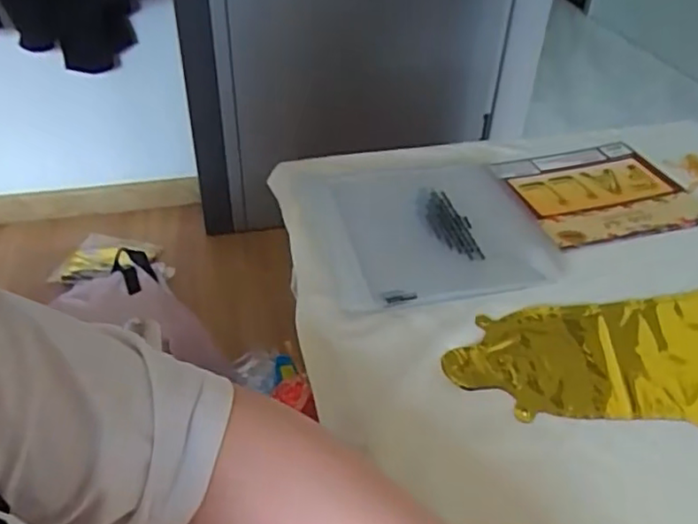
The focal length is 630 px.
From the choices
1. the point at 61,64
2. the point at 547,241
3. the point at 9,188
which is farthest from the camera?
the point at 9,188

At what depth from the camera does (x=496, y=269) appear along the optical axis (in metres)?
0.58

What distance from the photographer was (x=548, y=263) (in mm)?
589

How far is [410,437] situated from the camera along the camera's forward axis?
0.45m

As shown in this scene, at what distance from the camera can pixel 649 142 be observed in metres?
0.82

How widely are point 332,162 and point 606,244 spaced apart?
31.8cm

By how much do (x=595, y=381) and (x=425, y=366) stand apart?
0.14 meters

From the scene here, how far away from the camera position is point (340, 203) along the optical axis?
0.66 meters

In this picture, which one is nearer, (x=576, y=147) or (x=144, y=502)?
(x=144, y=502)

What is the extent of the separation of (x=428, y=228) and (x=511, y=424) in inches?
9.17

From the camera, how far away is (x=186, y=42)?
5.121ft

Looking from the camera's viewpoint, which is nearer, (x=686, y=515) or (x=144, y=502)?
(x=144, y=502)

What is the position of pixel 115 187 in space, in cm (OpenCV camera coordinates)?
(-71.6, -22.9, 191.2)

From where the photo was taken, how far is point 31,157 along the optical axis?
1866 millimetres

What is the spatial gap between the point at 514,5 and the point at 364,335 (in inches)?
94.54

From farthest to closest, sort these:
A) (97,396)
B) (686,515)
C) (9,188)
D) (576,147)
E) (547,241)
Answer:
(9,188), (576,147), (547,241), (686,515), (97,396)

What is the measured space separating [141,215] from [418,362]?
1635 millimetres

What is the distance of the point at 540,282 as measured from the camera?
0.57m

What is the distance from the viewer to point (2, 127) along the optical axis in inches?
71.56

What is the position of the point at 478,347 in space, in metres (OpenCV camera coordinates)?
(0.104, 0.069, 0.506)

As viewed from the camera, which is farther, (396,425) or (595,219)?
(595,219)

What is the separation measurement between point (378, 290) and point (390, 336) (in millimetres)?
50

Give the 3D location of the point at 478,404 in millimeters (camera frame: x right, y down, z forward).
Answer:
(96, 105, 465)
